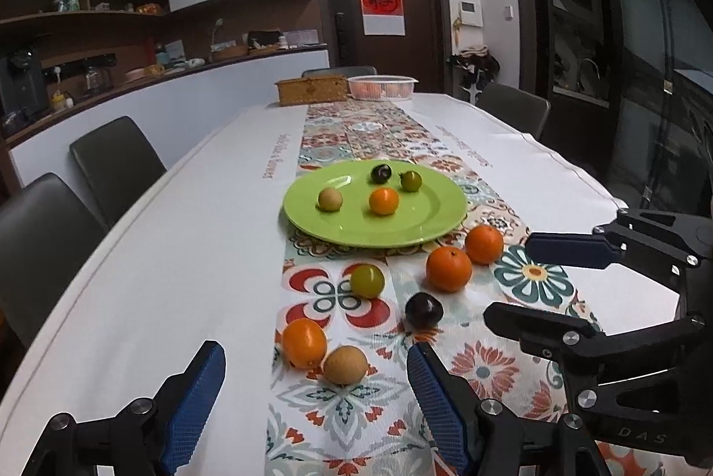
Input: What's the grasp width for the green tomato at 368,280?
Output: About 2.8cm across.
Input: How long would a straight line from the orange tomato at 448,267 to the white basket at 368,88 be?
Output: Somewhere around 98.7cm.
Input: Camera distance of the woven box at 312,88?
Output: It's about 100.0cm away.
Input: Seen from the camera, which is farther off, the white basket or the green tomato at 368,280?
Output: The white basket, it's more distant.
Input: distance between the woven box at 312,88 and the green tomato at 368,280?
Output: Close to 100.3cm.
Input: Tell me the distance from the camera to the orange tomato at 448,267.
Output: I'd estimate 23.6cm.
